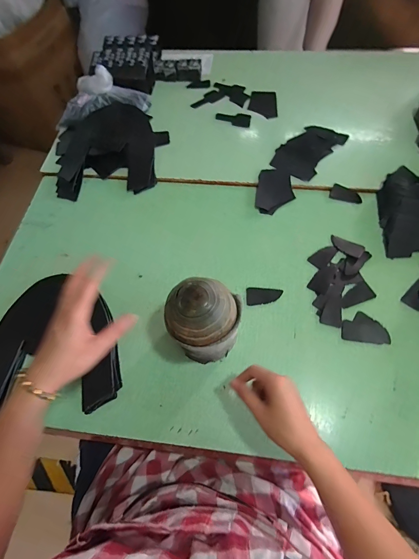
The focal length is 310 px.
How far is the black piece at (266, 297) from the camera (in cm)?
56.9
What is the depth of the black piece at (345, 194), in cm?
65.6
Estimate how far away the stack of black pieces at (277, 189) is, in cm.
66.4
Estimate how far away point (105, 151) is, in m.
0.70
